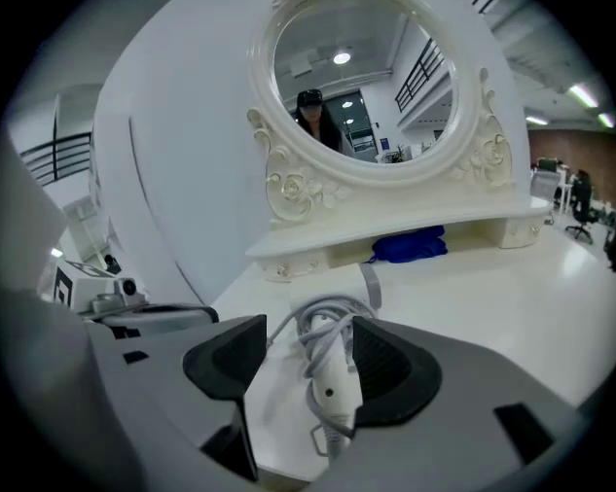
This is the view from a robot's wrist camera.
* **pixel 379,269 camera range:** 27.5 centimeters
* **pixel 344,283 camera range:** 17.3 centimeters
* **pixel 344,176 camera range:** 30.0 centimeters
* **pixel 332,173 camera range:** 30.6 centimeters
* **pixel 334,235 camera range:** 26.2 centimeters
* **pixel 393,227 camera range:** 22.4 centimeters
